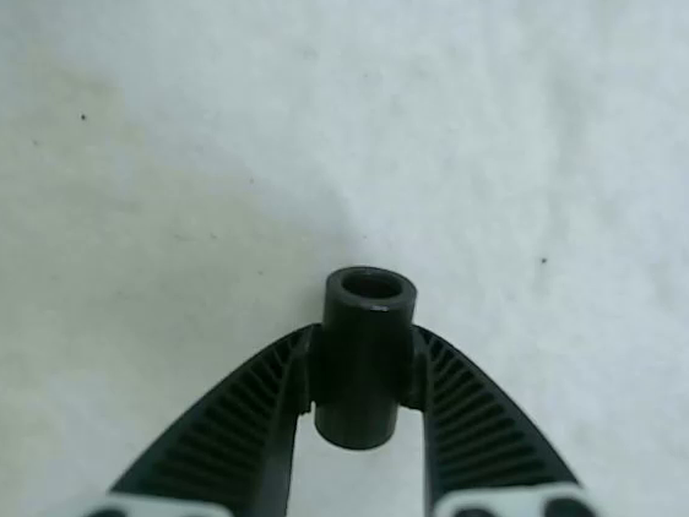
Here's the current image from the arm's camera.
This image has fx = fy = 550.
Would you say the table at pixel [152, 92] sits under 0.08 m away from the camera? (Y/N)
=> N.
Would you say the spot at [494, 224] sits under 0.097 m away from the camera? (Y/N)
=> N.
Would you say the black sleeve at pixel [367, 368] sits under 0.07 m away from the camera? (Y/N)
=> N.
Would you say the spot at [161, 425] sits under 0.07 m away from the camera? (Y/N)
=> N.
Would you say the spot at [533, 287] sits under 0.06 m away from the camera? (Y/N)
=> N.
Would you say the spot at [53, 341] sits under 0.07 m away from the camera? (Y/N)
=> N.
